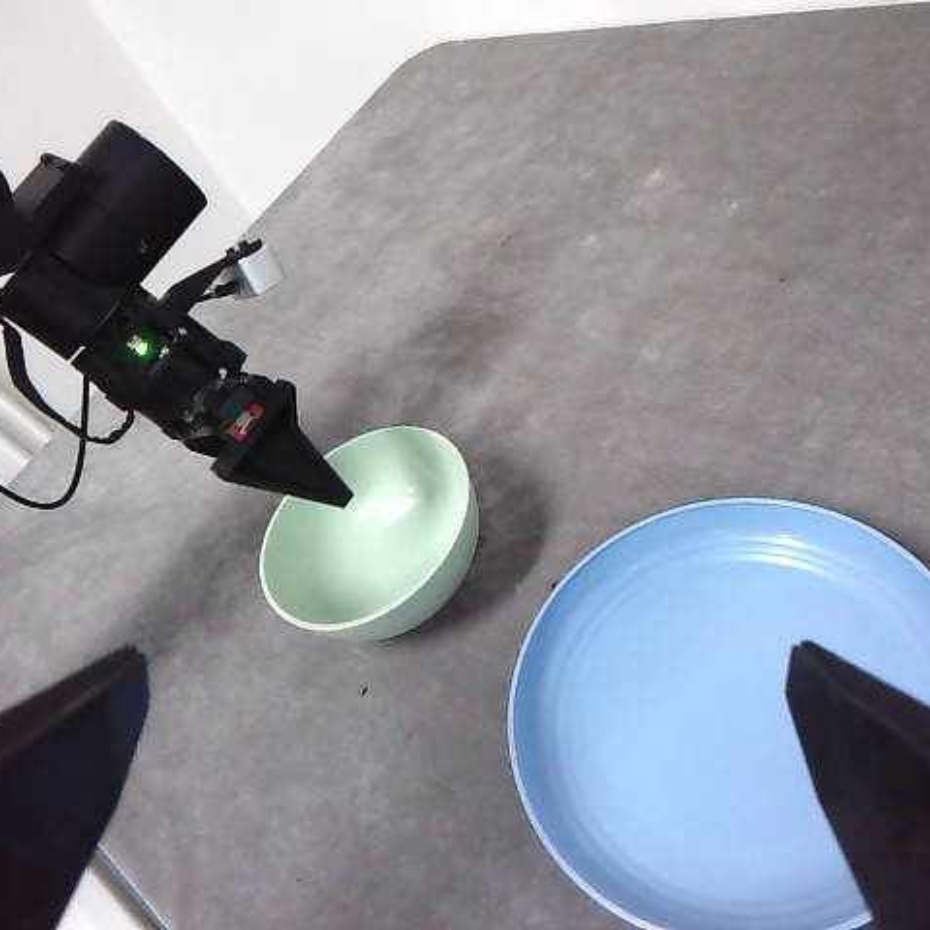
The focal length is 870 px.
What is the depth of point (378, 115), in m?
0.935
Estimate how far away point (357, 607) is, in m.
0.513
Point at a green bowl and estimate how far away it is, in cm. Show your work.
Position in the image: (367, 570)
Edge pixels: (293, 623), (460, 455)
Size in the image = sqrt((460 - 293)^2 + (623 - 455)^2) = 237 px
Real size: about 13.2 cm
Distance from the camera = focal length * real size / size in the image = 870 * 13.2 / 237 = 48.5 cm
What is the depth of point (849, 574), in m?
0.397
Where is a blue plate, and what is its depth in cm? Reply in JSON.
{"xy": [659, 770], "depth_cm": 38.4}
